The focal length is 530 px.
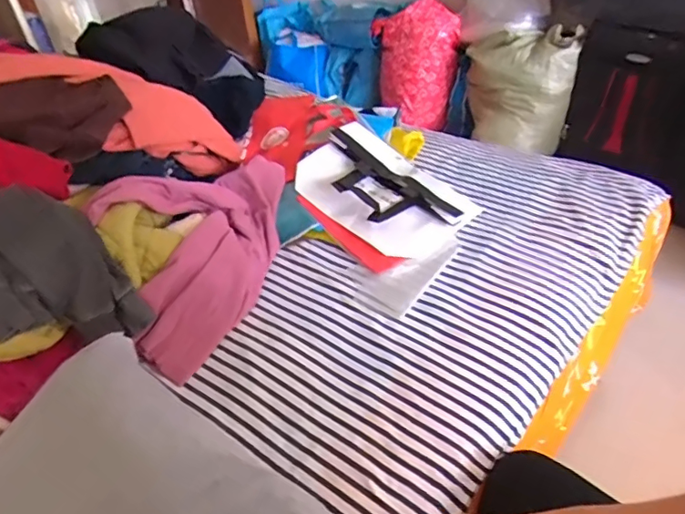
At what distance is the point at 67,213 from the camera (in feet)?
2.559

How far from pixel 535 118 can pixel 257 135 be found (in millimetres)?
1002

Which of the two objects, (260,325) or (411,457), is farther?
(260,325)

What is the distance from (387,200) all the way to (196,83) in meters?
0.532

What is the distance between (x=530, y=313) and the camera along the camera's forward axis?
838mm

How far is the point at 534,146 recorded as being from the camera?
5.970ft

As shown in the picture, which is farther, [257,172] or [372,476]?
[257,172]

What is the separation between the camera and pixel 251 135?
1.275 m

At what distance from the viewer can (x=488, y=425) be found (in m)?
0.710

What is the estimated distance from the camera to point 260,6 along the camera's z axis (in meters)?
2.256

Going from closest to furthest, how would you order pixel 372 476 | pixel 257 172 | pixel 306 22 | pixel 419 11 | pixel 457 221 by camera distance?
pixel 372 476, pixel 457 221, pixel 257 172, pixel 419 11, pixel 306 22

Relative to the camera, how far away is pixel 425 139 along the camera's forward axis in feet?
3.985

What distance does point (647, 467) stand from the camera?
123.4cm

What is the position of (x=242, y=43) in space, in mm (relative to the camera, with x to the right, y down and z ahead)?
(-463, -994, 2496)

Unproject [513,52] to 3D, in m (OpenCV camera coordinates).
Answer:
(0.546, -0.653, 1.688)

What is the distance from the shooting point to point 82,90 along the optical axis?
3.116 feet

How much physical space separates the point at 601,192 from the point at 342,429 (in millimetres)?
693

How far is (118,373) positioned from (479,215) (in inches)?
26.92

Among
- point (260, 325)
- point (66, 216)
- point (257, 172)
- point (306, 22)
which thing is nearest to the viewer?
point (66, 216)

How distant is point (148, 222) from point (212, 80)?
53.1 cm

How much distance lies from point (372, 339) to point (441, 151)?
1.811 ft

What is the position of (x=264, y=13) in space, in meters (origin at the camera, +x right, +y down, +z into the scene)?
(-0.334, -1.048, 2.304)

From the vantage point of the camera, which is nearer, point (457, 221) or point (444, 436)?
point (444, 436)
